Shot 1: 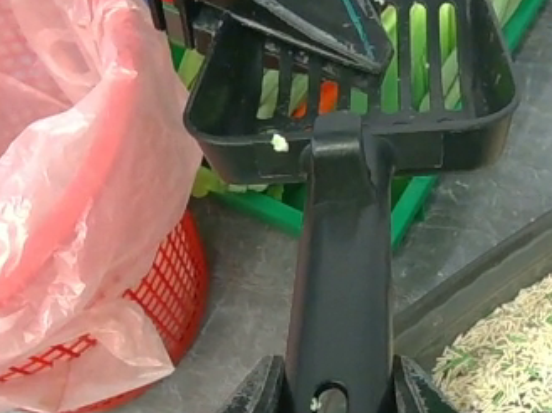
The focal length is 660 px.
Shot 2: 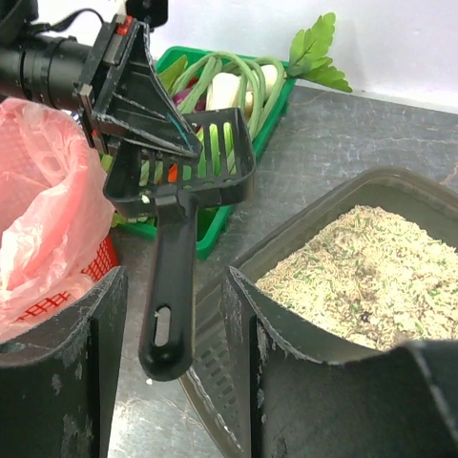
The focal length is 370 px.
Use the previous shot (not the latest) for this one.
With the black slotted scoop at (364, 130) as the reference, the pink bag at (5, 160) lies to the left in the picture.
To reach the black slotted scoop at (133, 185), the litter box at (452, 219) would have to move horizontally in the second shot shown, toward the left.
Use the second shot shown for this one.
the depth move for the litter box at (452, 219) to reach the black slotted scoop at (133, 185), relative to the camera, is closer
